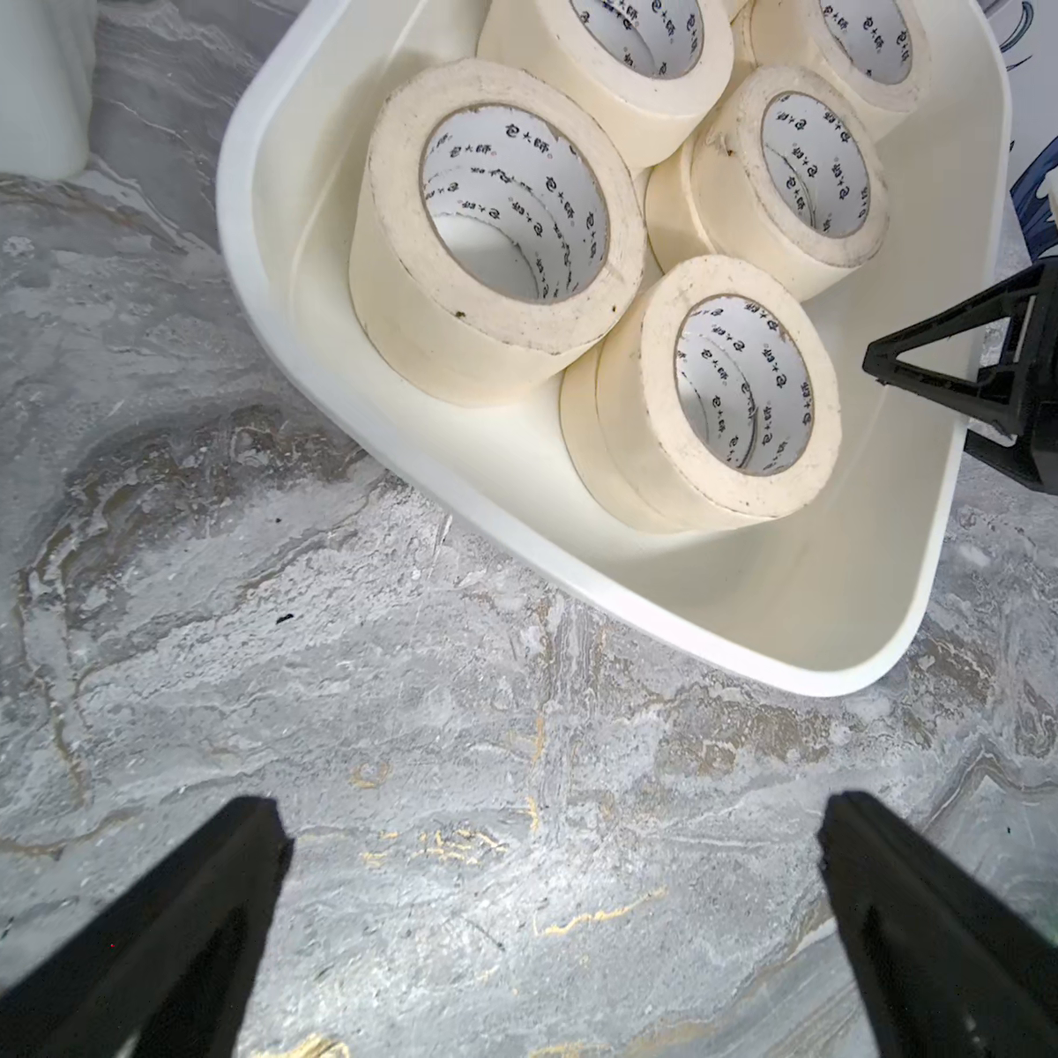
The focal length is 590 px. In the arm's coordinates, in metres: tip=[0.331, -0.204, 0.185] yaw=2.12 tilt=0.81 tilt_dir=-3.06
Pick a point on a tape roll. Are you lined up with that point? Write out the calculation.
Tape roll: at (498, 214)
Spot straight below the gripper: (381, 721)
Error right in the picture ≈ 0.033 m
Error up in the picture ≈ 0.206 m
Picture right, in the arm's axes = (cos(yaw), sin(yaw)) = (cos(2.12), sin(2.12)) = (-0.522, 0.853)
Picture up, in the arm's axes = (-sin(yaw), cos(yaw)) = (-0.853, -0.522)
Move = error right × picture right + error up × picture up = 0.033 × (-0.522, 0.853) + 0.206 × (-0.853, -0.522) = (-0.193, -0.079) m
New position = tip + move = (0.331, -0.204) + (-0.193, -0.079) = (0.138, -0.283) m
Distance to move = √((-0.193)² + (-0.079)²) = 0.209 m
Lined up (within 0.02 m)? 0.209 ≥ 0.02, so no
